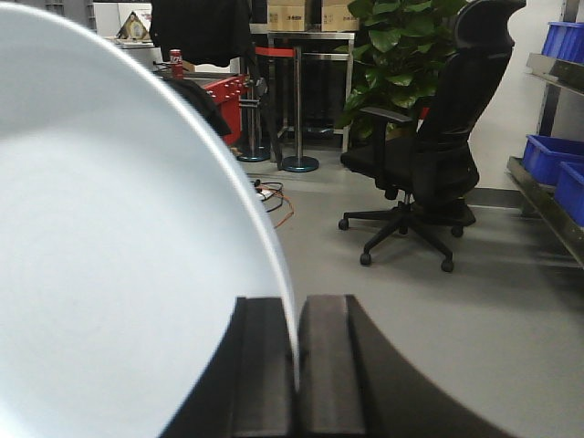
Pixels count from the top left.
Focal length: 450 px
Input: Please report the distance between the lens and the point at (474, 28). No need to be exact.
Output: 185 cm
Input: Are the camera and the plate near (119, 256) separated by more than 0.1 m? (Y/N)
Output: Y
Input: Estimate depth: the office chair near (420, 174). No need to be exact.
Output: 200 cm
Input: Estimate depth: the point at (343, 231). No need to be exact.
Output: 253 cm
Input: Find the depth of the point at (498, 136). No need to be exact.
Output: 274 cm
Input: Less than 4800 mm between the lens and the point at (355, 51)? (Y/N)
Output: Y
